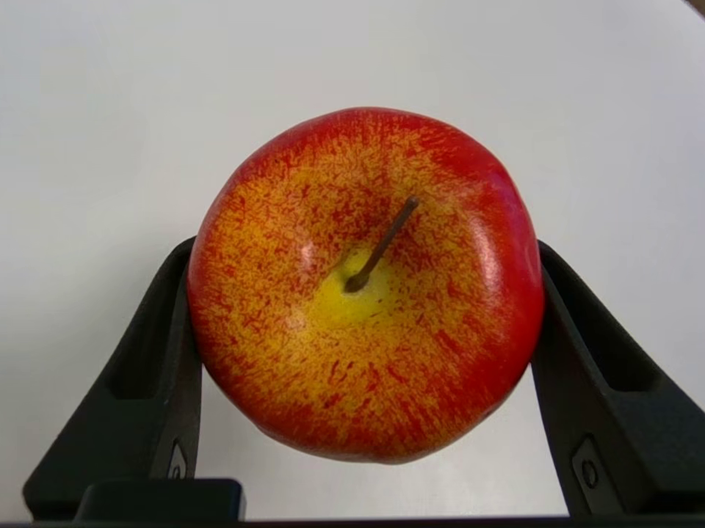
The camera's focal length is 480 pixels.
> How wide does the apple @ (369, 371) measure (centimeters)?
Approx. 6.7 cm
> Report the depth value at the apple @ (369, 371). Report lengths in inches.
Approx. 3.3 in
